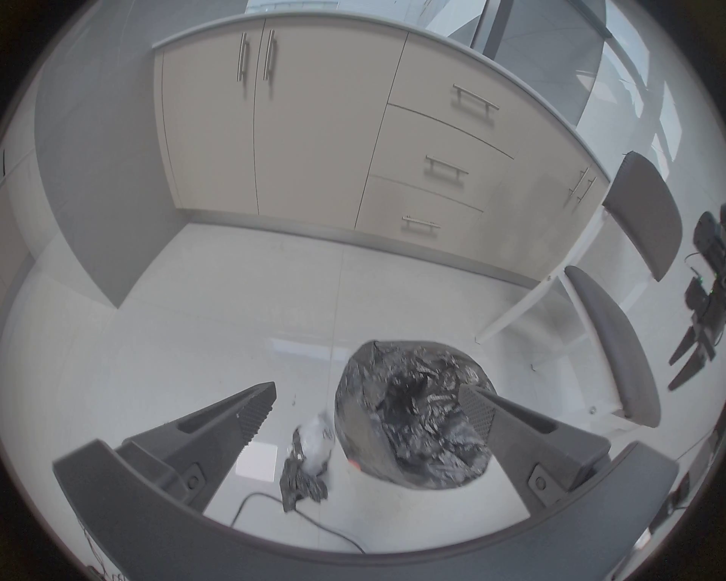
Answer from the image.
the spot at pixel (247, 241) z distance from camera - 28.7 inches
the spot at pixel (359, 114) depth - 16.9 inches
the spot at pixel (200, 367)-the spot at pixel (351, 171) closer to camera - The spot at pixel (200, 367)
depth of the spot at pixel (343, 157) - 20.9 inches
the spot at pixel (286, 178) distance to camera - 22.6 inches
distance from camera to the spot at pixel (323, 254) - 30.7 inches
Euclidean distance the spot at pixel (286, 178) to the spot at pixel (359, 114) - 12.1 inches
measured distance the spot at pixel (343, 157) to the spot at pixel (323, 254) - 14.8 inches
